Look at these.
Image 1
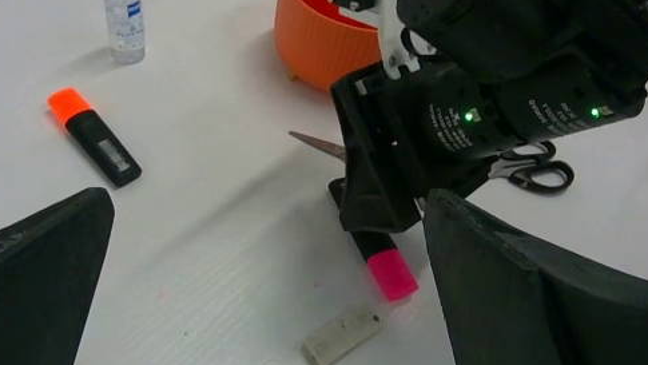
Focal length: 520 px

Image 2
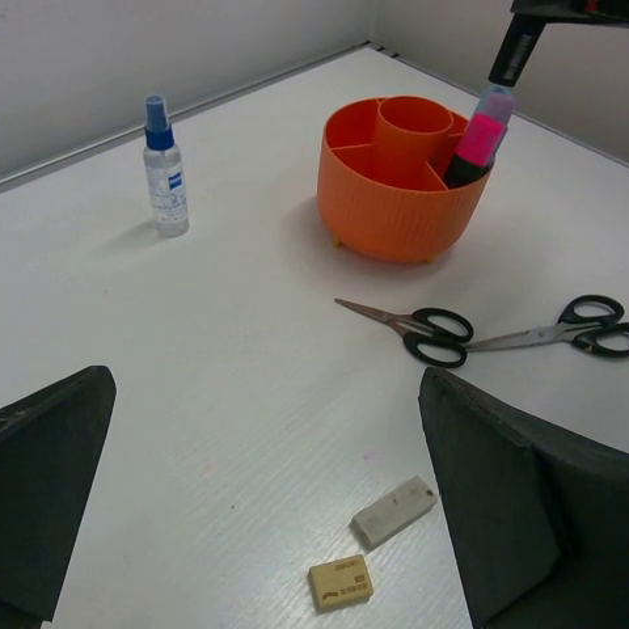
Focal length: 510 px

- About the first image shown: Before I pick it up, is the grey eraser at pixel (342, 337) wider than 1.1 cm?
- yes
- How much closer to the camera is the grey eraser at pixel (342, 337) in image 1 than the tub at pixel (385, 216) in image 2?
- 7.4 cm
